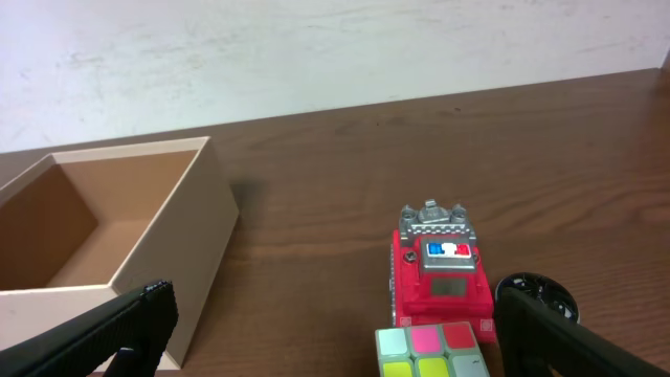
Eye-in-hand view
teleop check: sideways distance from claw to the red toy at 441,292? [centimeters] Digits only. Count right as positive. 7.0
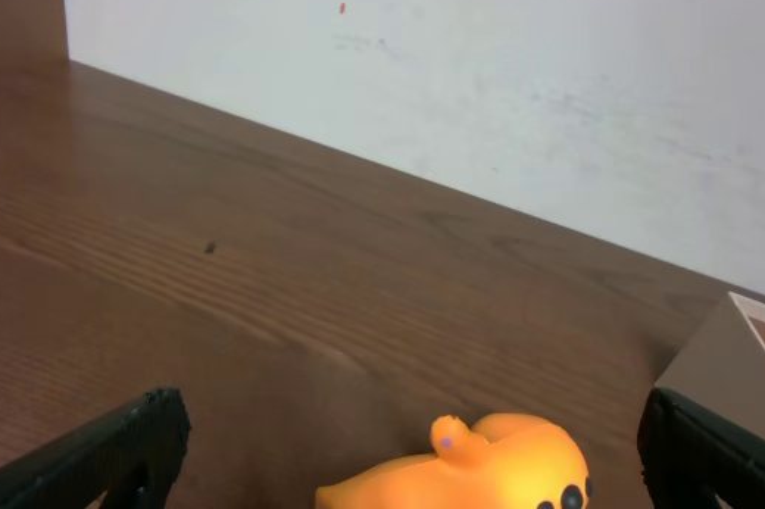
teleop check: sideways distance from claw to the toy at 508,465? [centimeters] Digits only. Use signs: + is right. 4.6
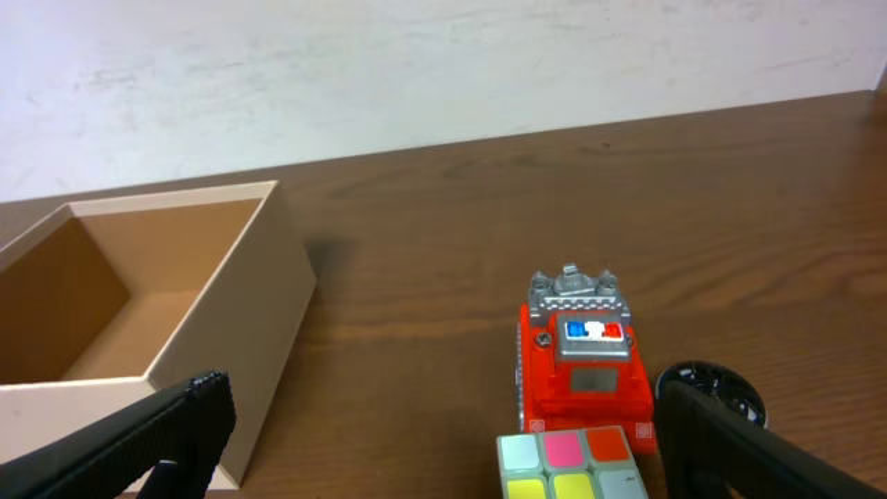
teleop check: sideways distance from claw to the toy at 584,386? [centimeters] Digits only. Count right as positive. 7.0
